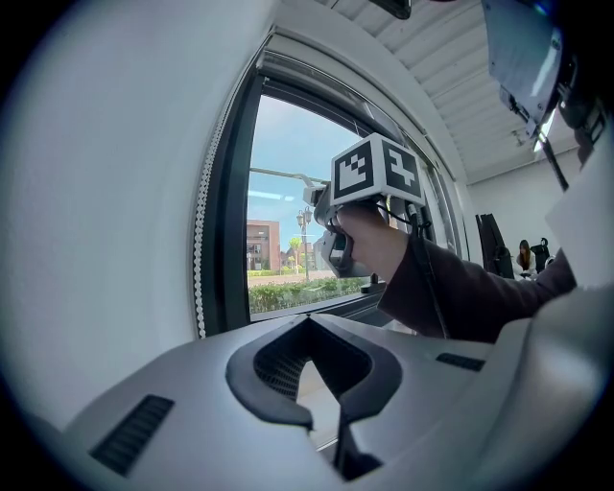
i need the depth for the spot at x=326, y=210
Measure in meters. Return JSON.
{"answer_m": 0.178}
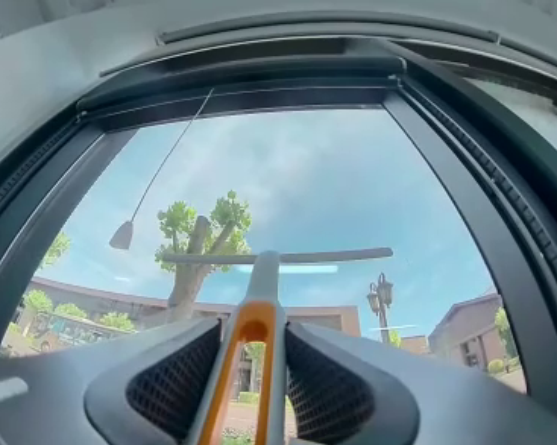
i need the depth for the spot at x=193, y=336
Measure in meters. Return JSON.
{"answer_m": 0.081}
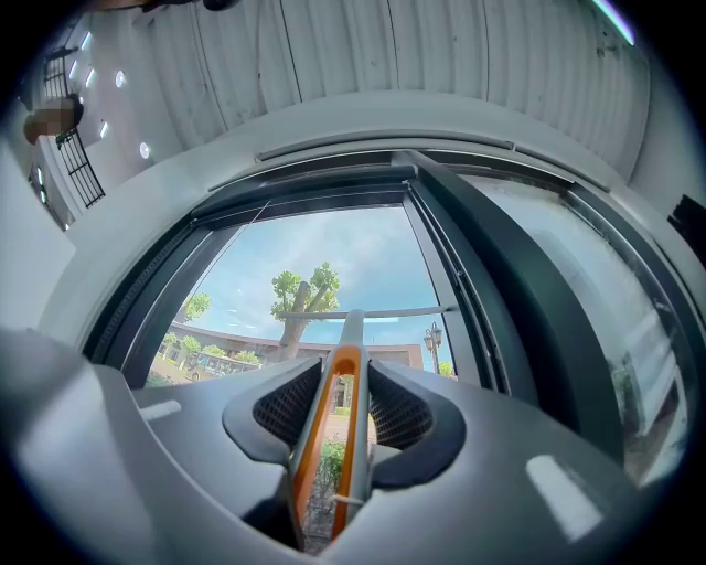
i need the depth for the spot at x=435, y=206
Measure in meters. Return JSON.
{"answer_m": 0.279}
